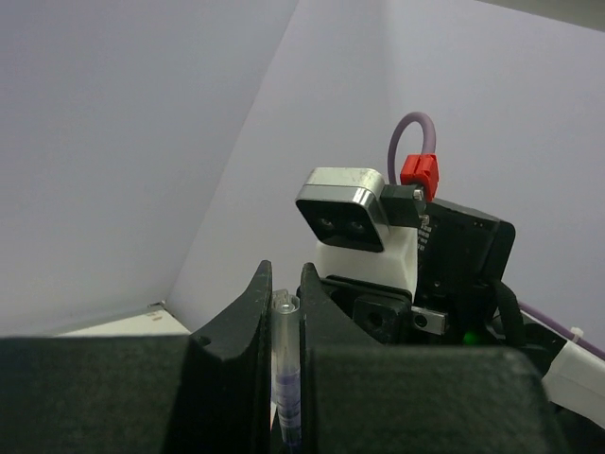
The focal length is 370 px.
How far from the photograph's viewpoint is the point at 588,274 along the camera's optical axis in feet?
2.077

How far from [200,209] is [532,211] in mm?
743

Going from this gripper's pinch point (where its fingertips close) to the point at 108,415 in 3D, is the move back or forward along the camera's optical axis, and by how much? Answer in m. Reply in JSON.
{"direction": "back", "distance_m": 0.113}

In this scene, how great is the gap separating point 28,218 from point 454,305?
659 mm

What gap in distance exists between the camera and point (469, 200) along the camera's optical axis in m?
0.713

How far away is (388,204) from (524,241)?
2.041 ft

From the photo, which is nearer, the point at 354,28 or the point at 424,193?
the point at 424,193

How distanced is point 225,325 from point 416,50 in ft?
2.687

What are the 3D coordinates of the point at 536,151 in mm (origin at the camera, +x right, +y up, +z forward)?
(419, 143, 671)

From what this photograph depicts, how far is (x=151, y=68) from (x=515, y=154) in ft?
2.231

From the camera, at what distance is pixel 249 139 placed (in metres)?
0.929

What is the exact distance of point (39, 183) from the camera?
1.894 ft

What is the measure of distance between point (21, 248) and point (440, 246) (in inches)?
26.64

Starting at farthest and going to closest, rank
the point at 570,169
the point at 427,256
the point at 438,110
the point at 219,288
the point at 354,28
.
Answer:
1. the point at 219,288
2. the point at 354,28
3. the point at 438,110
4. the point at 570,169
5. the point at 427,256

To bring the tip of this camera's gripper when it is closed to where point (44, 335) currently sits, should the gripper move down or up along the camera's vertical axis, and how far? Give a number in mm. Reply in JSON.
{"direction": "down", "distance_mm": 171}

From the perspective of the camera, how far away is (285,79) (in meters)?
0.887

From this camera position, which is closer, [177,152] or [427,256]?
[427,256]

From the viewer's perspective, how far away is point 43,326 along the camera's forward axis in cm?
69.1

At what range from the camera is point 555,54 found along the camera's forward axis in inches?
26.00

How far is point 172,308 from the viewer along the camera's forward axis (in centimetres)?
99.8

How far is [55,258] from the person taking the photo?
67.1 centimetres

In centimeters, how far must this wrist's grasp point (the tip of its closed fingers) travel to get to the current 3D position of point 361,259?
5.1

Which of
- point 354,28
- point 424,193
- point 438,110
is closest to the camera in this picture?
point 424,193

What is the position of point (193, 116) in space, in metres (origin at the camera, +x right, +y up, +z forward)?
(-0.243, 0.238, 0.774)

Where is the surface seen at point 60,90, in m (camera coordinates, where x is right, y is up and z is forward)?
(-0.365, 0.206, 0.538)

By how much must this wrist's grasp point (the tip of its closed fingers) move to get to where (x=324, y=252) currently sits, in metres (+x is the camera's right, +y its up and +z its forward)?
(0.017, 0.013, 0.046)

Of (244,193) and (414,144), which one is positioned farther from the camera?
(244,193)
